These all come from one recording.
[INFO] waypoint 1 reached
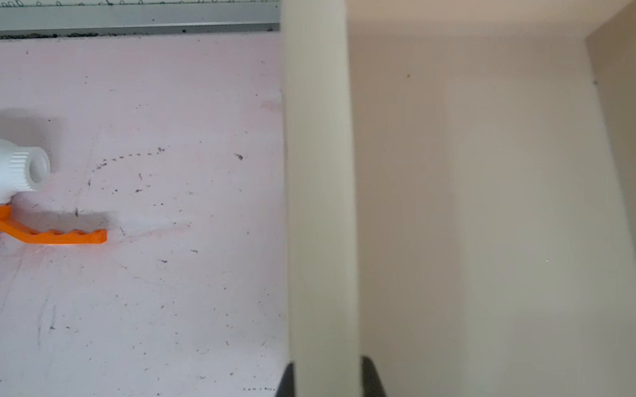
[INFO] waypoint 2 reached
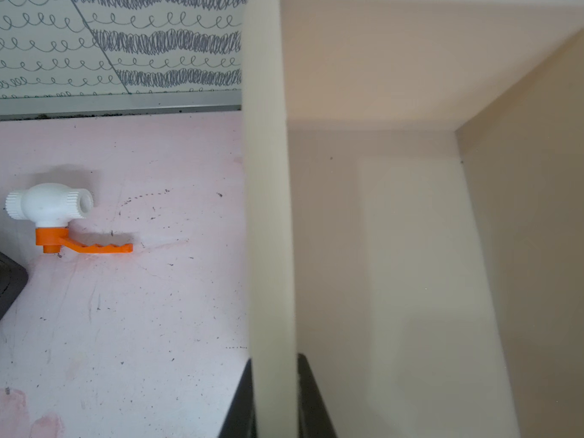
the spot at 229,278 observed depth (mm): 323
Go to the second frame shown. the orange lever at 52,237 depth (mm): 281
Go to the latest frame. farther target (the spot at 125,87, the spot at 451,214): spot at 125,87
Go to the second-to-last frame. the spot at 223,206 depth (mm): 334
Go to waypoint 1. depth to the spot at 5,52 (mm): 336
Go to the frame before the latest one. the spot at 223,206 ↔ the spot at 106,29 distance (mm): 185
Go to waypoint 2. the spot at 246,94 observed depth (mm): 80
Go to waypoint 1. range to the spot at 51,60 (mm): 339
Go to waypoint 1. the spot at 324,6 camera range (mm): 77
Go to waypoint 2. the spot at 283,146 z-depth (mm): 78
